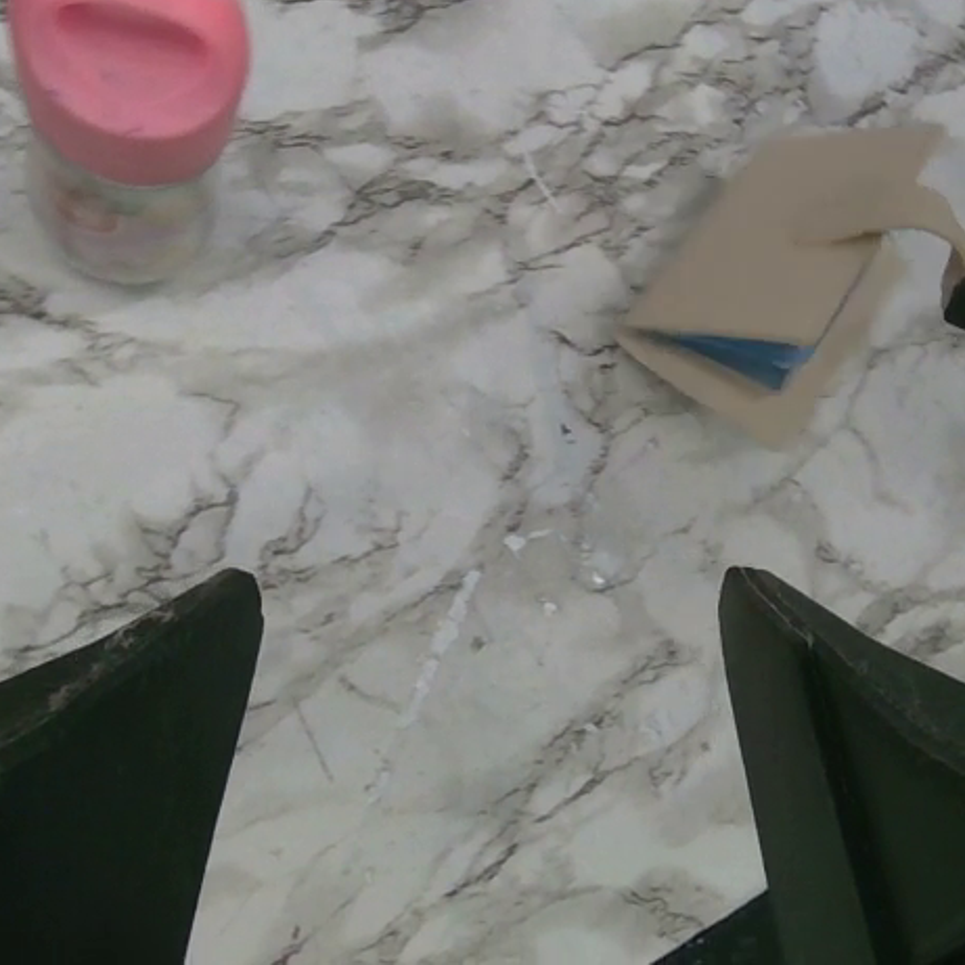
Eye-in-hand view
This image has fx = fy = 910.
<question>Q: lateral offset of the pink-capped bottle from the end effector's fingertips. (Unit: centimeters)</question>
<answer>left: 6.7 cm</answer>
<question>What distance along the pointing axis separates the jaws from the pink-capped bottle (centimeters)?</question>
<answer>7.5 cm</answer>
